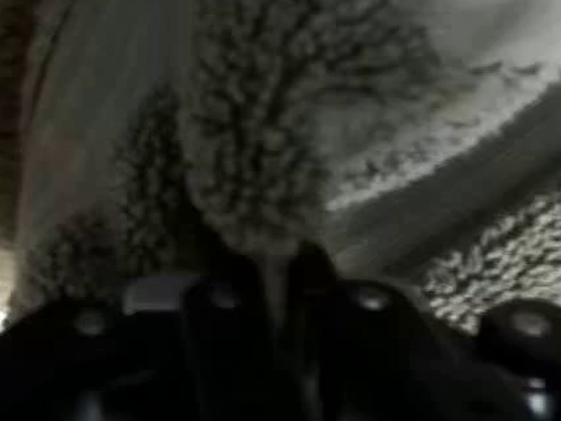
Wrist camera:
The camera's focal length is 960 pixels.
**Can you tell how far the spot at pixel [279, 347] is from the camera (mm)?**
118 mm

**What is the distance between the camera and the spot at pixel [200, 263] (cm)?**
14.9 cm

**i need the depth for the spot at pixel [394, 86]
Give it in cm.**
14.6 cm

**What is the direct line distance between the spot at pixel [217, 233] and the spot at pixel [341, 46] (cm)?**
3.3 cm

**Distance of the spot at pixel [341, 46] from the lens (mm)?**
143 mm

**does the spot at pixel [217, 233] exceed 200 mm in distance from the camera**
no

